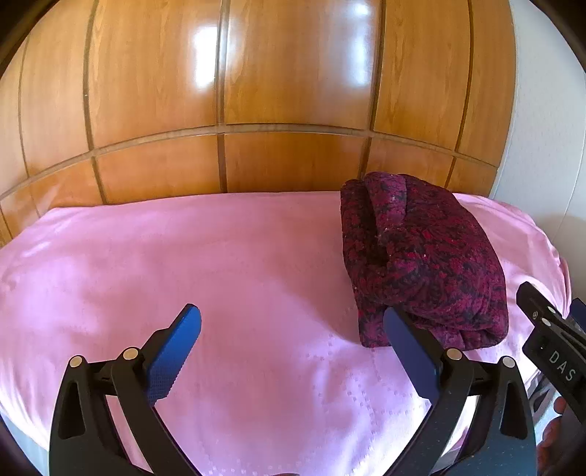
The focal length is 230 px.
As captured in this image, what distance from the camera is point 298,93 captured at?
455 mm

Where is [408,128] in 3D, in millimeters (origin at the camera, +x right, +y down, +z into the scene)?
(344, -348, 554)

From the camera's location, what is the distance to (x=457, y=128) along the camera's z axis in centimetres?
56.9

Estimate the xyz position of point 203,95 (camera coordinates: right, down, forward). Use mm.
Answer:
(-211, -346, 409)

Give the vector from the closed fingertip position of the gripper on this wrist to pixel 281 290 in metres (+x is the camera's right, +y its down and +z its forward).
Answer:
(-0.015, 0.022, 0.139)

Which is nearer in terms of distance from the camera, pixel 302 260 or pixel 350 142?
pixel 302 260

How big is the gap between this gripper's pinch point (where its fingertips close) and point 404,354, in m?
0.070

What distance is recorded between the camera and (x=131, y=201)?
1.674ft

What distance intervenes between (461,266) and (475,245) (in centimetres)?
4.9

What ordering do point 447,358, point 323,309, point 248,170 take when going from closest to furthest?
point 447,358 < point 323,309 < point 248,170

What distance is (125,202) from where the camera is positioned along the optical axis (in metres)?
0.507

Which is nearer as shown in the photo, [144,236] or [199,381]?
[199,381]

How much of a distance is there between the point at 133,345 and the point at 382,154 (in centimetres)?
70.5

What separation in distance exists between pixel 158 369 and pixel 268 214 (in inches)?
14.56

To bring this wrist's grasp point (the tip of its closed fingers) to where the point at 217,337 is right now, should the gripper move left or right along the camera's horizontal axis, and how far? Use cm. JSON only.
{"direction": "left", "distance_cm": 8.0}

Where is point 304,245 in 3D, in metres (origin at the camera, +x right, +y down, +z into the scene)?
(0.015, 0.002, 0.346)

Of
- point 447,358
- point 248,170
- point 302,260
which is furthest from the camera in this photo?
point 248,170

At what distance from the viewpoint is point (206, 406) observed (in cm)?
14.9

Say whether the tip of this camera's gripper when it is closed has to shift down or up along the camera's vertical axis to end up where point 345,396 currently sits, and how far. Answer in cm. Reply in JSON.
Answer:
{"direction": "down", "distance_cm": 10.4}

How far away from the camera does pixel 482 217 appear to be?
1.743 ft

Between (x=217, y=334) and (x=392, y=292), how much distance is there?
0.572 feet

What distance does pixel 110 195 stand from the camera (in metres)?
0.481

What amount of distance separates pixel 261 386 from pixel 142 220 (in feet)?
1.290

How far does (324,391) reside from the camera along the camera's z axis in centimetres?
17.2

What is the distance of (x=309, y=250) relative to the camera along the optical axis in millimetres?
337

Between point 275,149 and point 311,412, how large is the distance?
538 millimetres

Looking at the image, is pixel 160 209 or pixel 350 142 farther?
pixel 350 142
